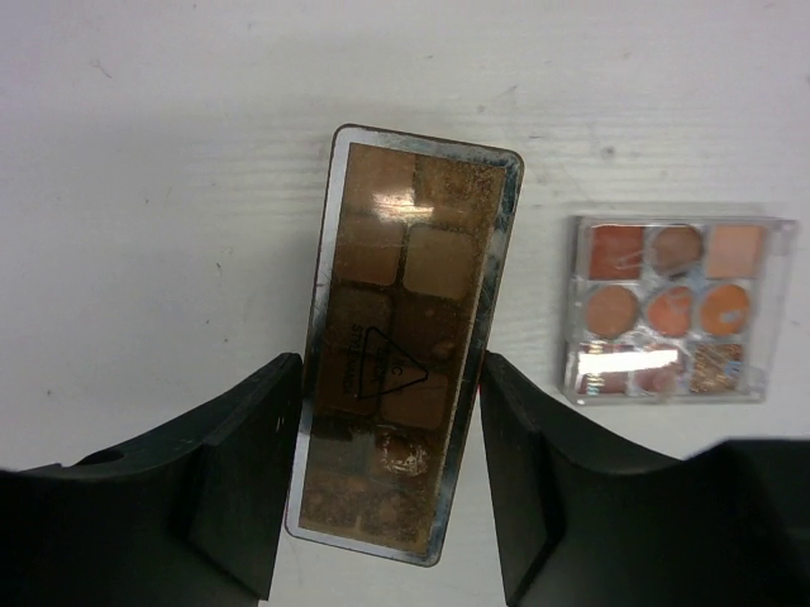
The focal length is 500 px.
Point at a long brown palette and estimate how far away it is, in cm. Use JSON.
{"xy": [405, 291], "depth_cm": 13.7}
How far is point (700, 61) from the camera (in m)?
0.153
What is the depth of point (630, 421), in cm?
18.3
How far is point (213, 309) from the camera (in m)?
0.166
